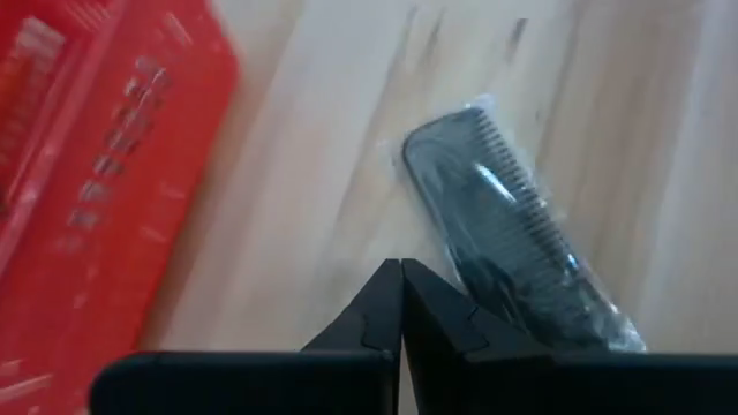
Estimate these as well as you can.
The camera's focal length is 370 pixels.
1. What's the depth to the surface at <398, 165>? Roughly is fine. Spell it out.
Four inches.
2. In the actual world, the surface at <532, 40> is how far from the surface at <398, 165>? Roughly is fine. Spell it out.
Two inches.
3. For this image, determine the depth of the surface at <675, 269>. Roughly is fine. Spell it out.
Four inches.
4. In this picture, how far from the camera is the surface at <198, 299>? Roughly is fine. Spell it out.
Five inches.
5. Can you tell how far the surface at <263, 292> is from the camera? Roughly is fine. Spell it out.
Five inches.
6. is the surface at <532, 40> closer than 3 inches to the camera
No.
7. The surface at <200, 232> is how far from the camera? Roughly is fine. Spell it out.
Five inches.
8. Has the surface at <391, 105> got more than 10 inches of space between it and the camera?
No.
